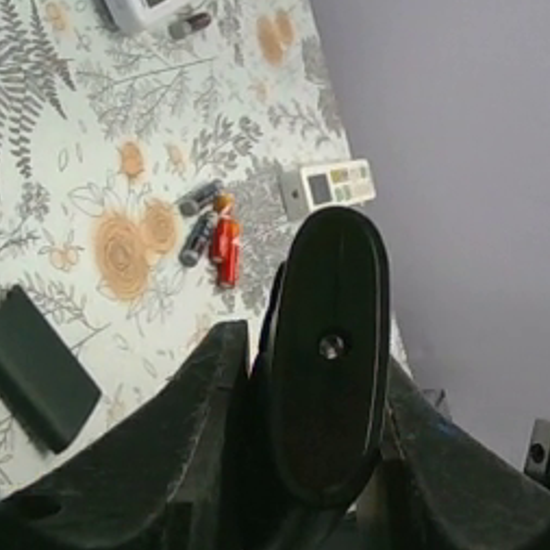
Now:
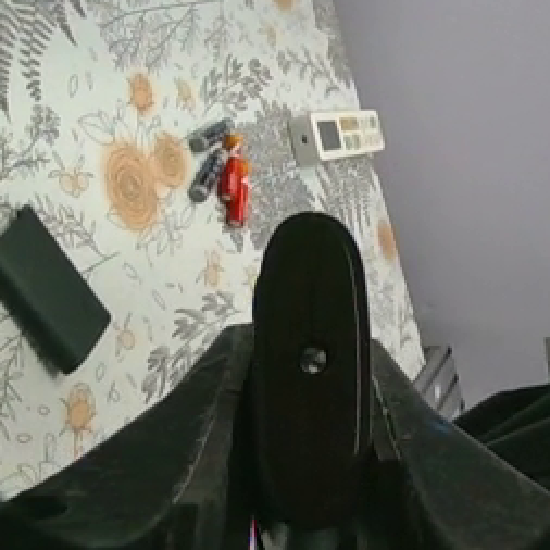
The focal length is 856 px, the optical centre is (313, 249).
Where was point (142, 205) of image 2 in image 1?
[132, 274]
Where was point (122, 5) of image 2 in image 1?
[112, 74]
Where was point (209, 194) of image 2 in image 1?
[200, 258]
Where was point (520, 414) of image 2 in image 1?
hidden
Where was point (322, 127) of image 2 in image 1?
[313, 180]
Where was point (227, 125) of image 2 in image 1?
[217, 186]
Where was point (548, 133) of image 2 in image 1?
[538, 180]
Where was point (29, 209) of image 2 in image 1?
[19, 289]
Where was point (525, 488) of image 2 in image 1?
on the gripper
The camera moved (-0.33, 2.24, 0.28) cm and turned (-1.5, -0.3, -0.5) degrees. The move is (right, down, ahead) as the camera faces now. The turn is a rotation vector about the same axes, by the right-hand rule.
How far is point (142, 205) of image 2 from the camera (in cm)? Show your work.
Same point in image 1: (132, 274)
Lens distortion: small
Corrected for the turn = (132, 274) rotated by (1.5, 0.3, 0.5) degrees = (137, 250)
Parallax in y = 250 − 205 = 45 px
Pixels from centre = 250 − 249 = 1 px
Depth = (focal length × move down − pixels from centre × move ahead) ÷ parallax = (856 × 2.24 − 1 × 0.28) ÷ 45 = (1917.44 − 0.28) ÷ 45 = 1917.16 ÷ 45 = 42.6 cm
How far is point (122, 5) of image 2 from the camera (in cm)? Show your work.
Same point in image 1: (112, 74)
Lens distortion: small
Corrected for the turn = (112, 74) rotated by (1.5, 0.3, 0.5) degrees = (117, 49)
Parallax in y = 49 − 5 = 44 px
Pixels from centre = 49 − 249 = -200 px
Depth = (focal length × move down − pixels from centre × move ahead) ÷ parallax = (856 × 2.24 − (-200) × 0.28) ÷ 44 = (1917.44 − (-56)) ÷ 44 = 1973.44 ÷ 44 = 44.9 cm
